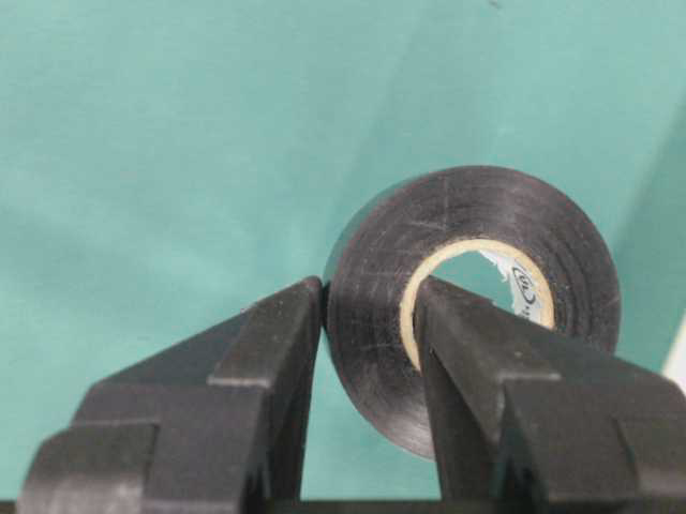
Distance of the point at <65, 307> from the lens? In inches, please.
8.6 inches
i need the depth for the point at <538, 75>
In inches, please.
9.7 inches
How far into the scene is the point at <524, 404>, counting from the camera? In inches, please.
3.2 inches
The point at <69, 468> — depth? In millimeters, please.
76 millimeters
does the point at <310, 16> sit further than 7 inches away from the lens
yes
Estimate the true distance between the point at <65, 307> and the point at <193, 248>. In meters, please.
0.043 meters
